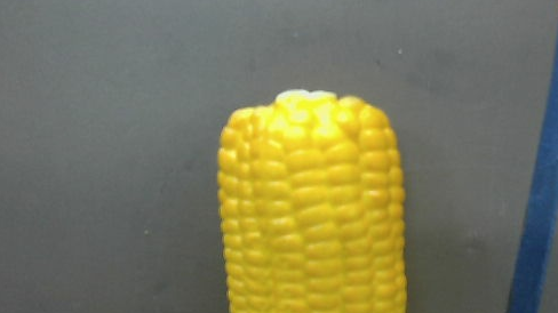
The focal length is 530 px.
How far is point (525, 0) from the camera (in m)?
0.160
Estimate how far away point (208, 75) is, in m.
0.170
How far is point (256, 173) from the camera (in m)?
0.128
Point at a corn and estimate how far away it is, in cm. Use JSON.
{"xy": [311, 178], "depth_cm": 12.5}
